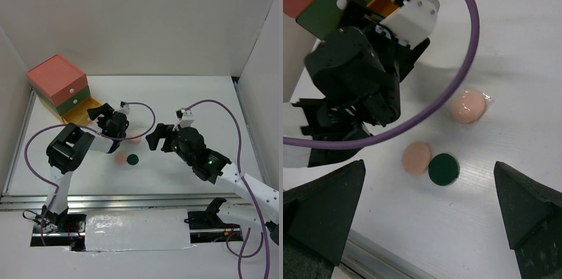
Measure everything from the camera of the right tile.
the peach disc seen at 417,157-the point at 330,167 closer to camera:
the peach disc seen at 417,157
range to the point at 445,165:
37 cm
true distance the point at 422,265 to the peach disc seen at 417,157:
17 cm
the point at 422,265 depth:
35 cm
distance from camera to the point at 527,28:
38 cm
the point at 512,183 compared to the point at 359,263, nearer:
the point at 512,183
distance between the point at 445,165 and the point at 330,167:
27 cm
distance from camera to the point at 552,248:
7 cm
